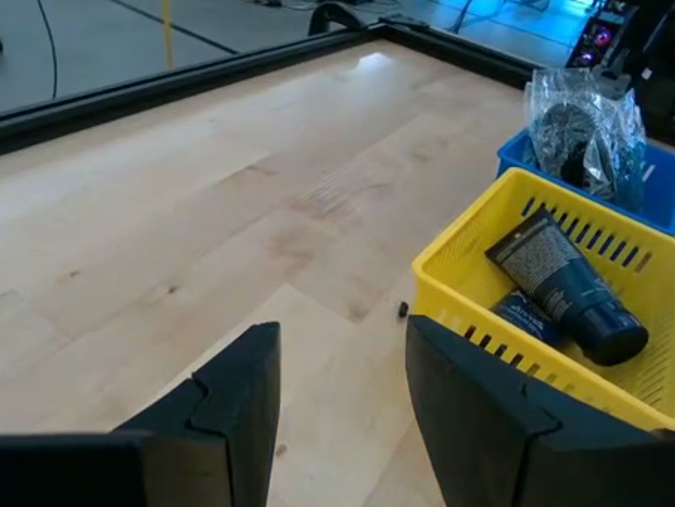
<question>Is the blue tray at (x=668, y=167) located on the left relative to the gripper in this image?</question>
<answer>nope</answer>
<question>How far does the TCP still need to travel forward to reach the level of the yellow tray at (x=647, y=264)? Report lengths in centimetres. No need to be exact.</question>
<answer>Around 16 cm forward.</answer>
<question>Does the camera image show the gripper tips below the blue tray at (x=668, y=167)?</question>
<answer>Yep.</answer>
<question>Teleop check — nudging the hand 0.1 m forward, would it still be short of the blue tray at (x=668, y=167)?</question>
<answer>yep</answer>
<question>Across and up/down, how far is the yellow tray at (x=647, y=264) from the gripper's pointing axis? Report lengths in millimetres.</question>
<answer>Move the gripper 191 mm to the right and 48 mm down.</answer>
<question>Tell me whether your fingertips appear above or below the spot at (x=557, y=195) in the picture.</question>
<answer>In the picture, the fingertips are below the spot at (x=557, y=195).</answer>
